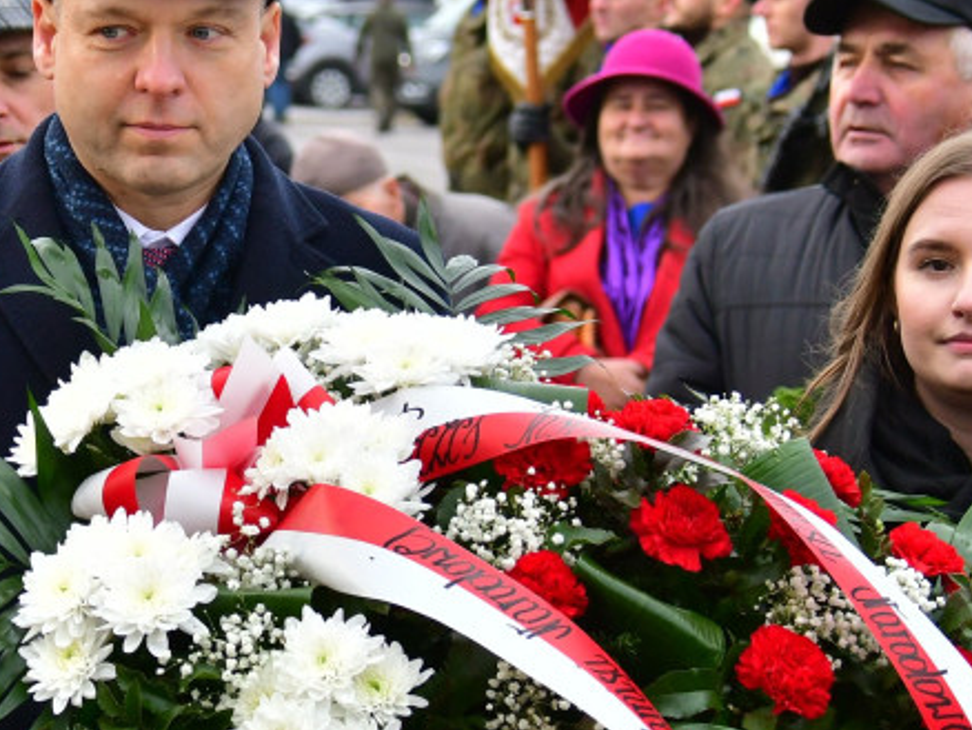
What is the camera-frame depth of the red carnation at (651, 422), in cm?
253.1
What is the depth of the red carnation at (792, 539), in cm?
255.5
